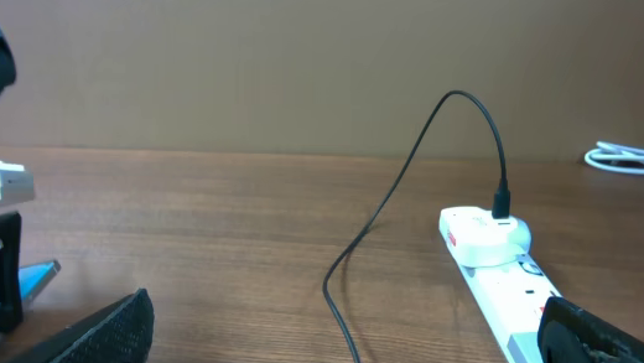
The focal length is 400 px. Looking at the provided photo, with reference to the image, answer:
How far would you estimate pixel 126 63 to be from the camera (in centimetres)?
63.1

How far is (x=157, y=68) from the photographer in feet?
2.06

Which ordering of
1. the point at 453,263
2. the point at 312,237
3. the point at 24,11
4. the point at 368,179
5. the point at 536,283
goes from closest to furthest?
the point at 536,283 → the point at 453,263 → the point at 312,237 → the point at 368,179 → the point at 24,11

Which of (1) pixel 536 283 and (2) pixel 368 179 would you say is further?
(2) pixel 368 179

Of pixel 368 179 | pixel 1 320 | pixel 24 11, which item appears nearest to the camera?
pixel 1 320

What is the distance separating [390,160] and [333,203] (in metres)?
0.16

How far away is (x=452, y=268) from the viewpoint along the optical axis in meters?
0.39

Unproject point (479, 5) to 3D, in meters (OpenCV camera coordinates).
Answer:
(0.213, -0.237, 0.519)

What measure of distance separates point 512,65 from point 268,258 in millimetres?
427

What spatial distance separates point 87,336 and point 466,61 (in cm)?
57.8

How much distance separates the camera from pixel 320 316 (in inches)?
13.59

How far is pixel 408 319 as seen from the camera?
0.34 m

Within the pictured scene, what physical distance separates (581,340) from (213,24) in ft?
1.99

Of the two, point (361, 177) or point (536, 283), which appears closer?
point (536, 283)

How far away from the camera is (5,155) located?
0.68 m

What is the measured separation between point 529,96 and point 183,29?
1.696 ft

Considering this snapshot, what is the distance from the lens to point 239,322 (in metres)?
0.34

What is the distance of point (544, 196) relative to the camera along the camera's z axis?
0.51 meters

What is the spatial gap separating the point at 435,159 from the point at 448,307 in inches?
12.49

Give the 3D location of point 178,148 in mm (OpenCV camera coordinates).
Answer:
(-241, -57, 694)

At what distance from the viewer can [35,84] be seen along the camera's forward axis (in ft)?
2.20

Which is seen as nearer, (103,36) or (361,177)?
(361,177)

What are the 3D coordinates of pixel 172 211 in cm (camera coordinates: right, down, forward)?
(-18.2, 3.6, 50.5)
